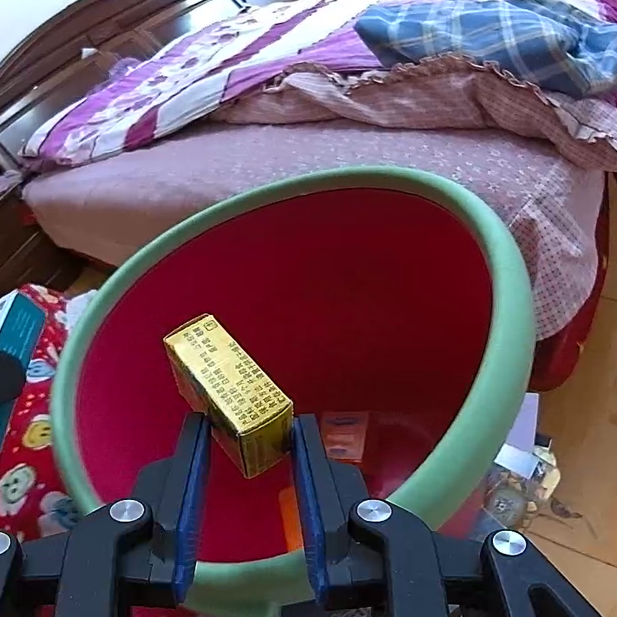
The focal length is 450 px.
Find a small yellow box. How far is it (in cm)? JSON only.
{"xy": [221, 382], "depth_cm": 11.4}
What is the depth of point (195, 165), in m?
0.805
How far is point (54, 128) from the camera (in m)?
1.534
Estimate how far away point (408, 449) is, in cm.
34.9
